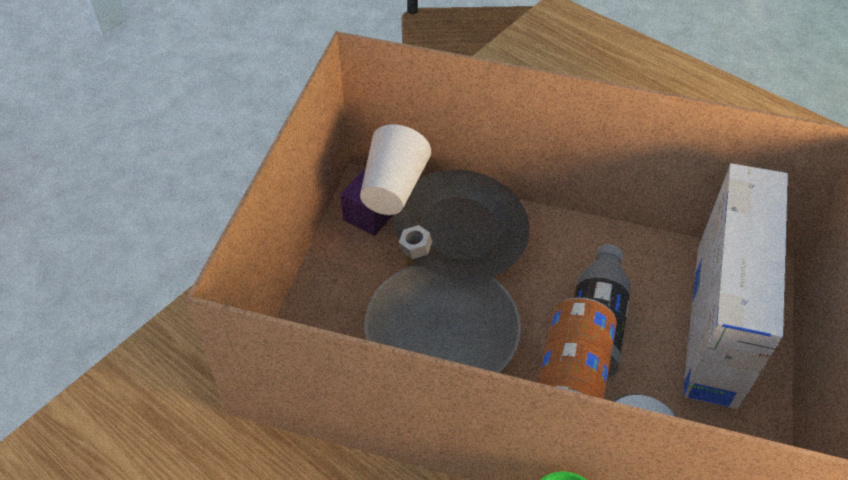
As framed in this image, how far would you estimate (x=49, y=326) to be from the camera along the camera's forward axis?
2105 millimetres

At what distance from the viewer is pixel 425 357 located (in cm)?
71.4

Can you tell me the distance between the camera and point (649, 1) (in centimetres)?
298.1

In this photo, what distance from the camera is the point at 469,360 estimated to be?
95.7 centimetres

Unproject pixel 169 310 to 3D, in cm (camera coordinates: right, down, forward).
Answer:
(-30.4, 8.4, 100.5)

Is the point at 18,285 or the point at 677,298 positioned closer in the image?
the point at 677,298

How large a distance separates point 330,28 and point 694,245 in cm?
204.8

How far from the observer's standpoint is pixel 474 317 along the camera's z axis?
990 millimetres

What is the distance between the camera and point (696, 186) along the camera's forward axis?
3.328 ft

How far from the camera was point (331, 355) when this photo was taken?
0.75m

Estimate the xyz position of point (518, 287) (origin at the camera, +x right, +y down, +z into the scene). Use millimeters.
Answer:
(115, 58, 1027)

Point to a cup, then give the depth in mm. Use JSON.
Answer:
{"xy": [393, 168], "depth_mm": 972}

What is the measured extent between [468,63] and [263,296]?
0.35m

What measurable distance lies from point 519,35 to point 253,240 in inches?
26.03

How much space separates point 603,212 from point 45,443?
0.71m

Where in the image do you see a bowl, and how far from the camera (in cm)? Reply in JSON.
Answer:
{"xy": [445, 318], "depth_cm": 99.3}

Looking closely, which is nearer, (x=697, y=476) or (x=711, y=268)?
(x=697, y=476)

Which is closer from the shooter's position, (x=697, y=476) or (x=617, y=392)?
(x=697, y=476)

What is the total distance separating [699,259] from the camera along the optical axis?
1.01 metres
